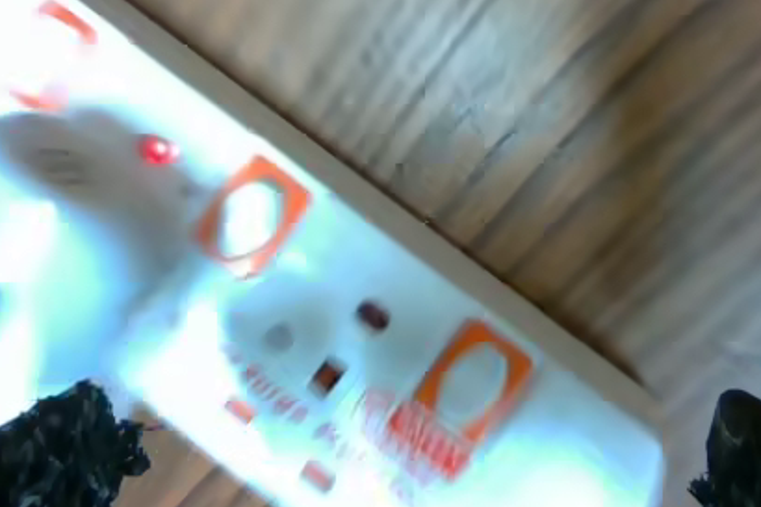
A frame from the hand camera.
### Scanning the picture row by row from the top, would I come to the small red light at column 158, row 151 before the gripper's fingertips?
yes

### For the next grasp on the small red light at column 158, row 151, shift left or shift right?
left

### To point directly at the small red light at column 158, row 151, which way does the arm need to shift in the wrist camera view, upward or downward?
up

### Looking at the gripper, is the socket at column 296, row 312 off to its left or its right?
left

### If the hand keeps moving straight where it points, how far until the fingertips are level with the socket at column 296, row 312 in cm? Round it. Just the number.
3

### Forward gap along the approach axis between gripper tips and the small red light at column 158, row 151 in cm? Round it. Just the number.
4

